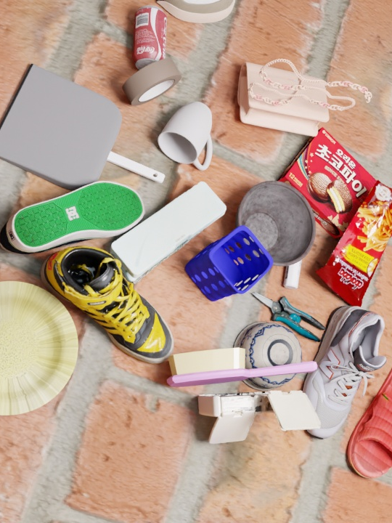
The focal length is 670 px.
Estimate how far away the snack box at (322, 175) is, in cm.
121.5
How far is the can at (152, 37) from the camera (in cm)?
110.9
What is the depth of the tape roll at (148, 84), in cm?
107.4
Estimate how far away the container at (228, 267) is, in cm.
105.9
